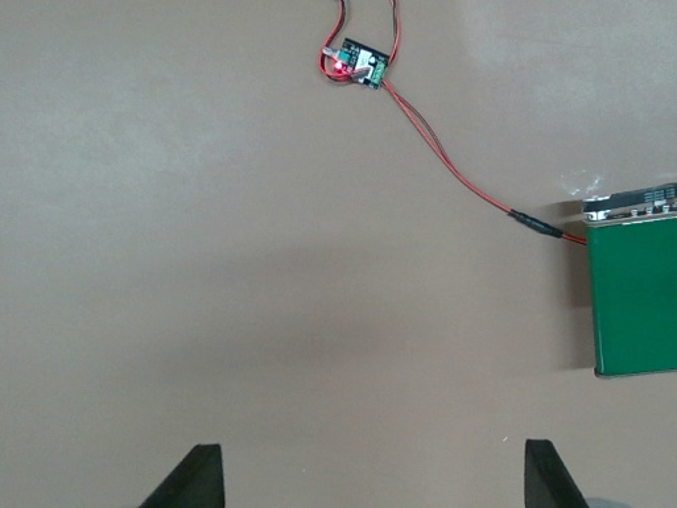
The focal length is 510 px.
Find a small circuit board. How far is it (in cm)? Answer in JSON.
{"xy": [366, 62], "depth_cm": 51.4}
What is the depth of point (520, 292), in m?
0.561
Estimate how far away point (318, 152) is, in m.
0.545
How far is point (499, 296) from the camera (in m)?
0.564
